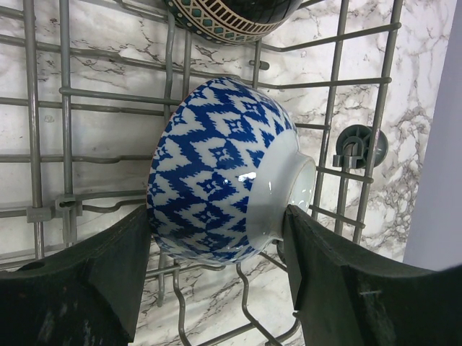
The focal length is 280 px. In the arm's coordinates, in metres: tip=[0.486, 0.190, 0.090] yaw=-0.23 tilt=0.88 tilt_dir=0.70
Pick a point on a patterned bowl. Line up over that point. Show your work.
Patterned bowl: at (228, 169)
Spot straight below the gripper: (222, 212)
Gap right in the image: about -0.007 m, ignoring height (the point only appears right of the landing spot because of the viewpoint)
Gap up in the image: about 0.027 m
Image right, in the arm's axes = (cos(yaw), sin(yaw)) = (cos(-0.23), sin(-0.23)) = (0.974, -0.228)
Image up, in the arm's axes = (-sin(yaw), cos(yaw)) = (0.228, 0.974)
Move = gap right * image right + gap up * image up = -0.007 * (0.974, -0.228) + 0.027 * (0.228, 0.974) = (-0.001, 0.028) m
Target = tip + move = (0.486, 0.190) + (-0.001, 0.028) = (0.485, 0.218) m
Length of the move = sqrt((-0.001)^2 + 0.028^2) = 0.028 m
Lined up to begin with (within 0.02 m)? 0.028 >= 0.02, so no
